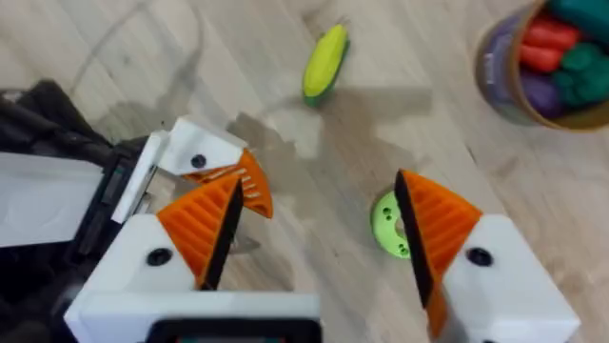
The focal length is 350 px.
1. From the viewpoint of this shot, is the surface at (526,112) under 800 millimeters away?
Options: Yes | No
Yes
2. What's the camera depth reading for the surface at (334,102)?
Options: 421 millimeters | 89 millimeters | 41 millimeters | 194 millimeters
421 millimeters
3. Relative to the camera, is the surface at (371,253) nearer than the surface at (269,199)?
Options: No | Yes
No
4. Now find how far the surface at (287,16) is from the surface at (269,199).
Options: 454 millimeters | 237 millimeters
237 millimeters
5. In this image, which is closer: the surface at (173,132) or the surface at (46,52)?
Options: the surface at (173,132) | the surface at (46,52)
the surface at (173,132)
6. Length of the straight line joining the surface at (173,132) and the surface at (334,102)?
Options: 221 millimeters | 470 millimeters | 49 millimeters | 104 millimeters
221 millimeters
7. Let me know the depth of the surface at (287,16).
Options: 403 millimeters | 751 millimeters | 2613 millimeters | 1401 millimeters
403 millimeters
